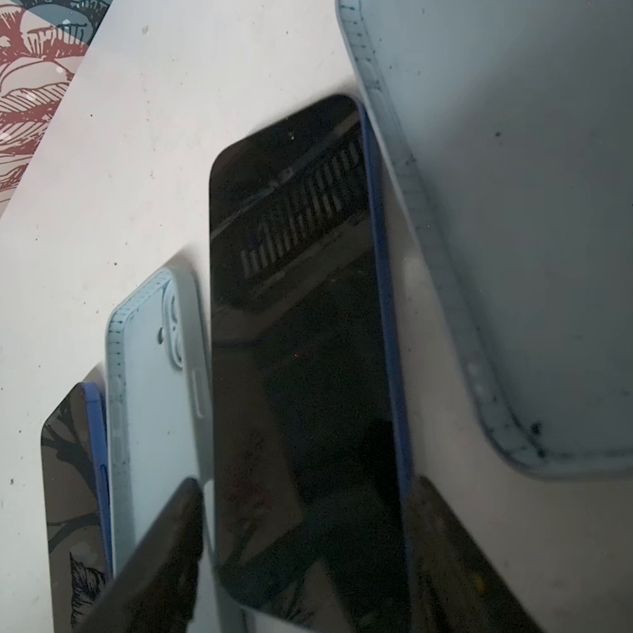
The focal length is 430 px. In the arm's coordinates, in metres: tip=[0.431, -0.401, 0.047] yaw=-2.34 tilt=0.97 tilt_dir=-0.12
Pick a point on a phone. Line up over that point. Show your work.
Phone: at (300, 344)
Where the gripper would land: (368, 476)
Offset right in the picture ≈ -0.025 m
Offset up in the picture ≈ 0.034 m
Picture right, in the arm's axes = (cos(yaw), sin(yaw)) = (cos(-2.34), sin(-2.34)) = (-0.696, -0.718)
Picture up, in the arm's axes = (-sin(yaw), cos(yaw)) = (0.718, -0.696)
Move = offset right * picture right + offset up * picture up = -0.025 * (-0.696, -0.718) + 0.034 * (0.718, -0.696) = (0.042, -0.006) m
Goal = tip + move = (0.431, -0.401) + (0.042, -0.006) = (0.473, -0.407) m
Length of the move = sqrt(0.042^2 + (-0.006)^2) = 0.042 m
Lined up before moving (within 0.02 m)? 0.042 >= 0.02, so no
